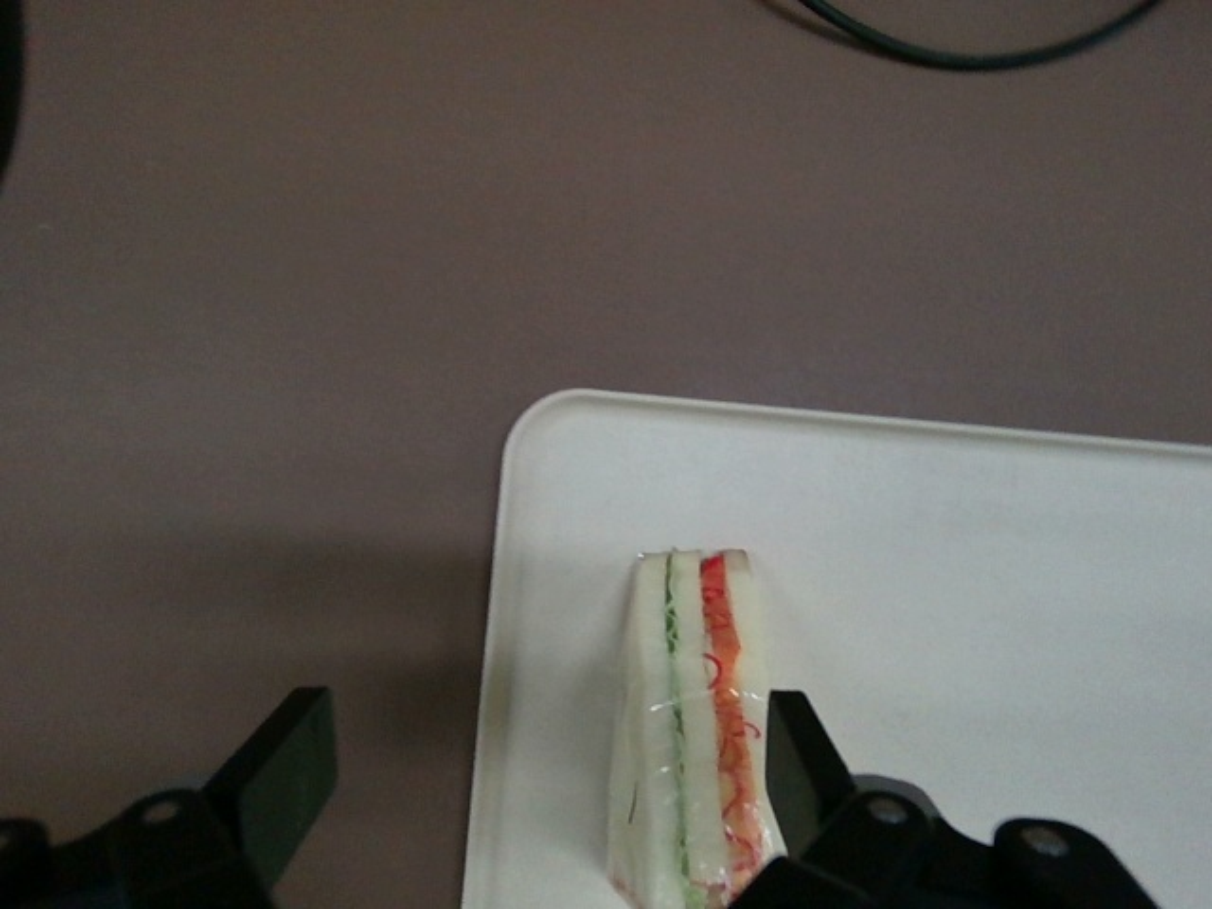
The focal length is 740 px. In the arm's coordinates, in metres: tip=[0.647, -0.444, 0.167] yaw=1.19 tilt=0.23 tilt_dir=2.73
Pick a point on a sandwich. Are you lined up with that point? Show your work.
Sandwich: at (695, 731)
Spot straight below the gripper: (579, 606)
Gap right in the picture ~ 0.045 m
Gap up in the picture ~ -0.039 m
Picture right, in the arm's axes = (cos(yaw), sin(yaw)) = (cos(1.19), sin(1.19)) = (0.372, 0.928)
Picture up, in the arm's axes = (-sin(yaw), cos(yaw)) = (-0.928, 0.372)
Move = gap right * picture right + gap up * picture up = 0.045 * (0.372, 0.928) + (-0.039) * (-0.928, 0.372) = (0.053, 0.027) m
Target = tip + move = (0.647, -0.444) + (0.053, 0.027) = (0.700, -0.417) m
Length of the move = sqrt(0.053**2 + 0.027**2) = 0.059 m
Lined up (within 0.02 m)? 0.059 >= 0.02, so no
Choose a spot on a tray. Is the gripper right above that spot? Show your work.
Tray: at (983, 533)
Spot straight below the gripper: (579, 606)
Gap right in the picture ~ 0.184 m
Gap up in the picture ~ 0.031 m
Picture right, in the arm's axes = (cos(yaw), sin(yaw)) = (cos(1.19), sin(1.19)) = (0.372, 0.928)
Picture up, in the arm's axes = (-sin(yaw), cos(yaw)) = (-0.928, 0.372)
Move = gap right * picture right + gap up * picture up = 0.184 * (0.372, 0.928) + 0.031 * (-0.928, 0.372) = (0.040, 0.182) m
Target = tip + move = (0.647, -0.444) + (0.040, 0.182) = (0.687, -0.262) m
Length of the move = sqrt(0.040**2 + 0.182**2) = 0.186 m
Lined up (within 0.02 m)? 0.186 >= 0.02, so no
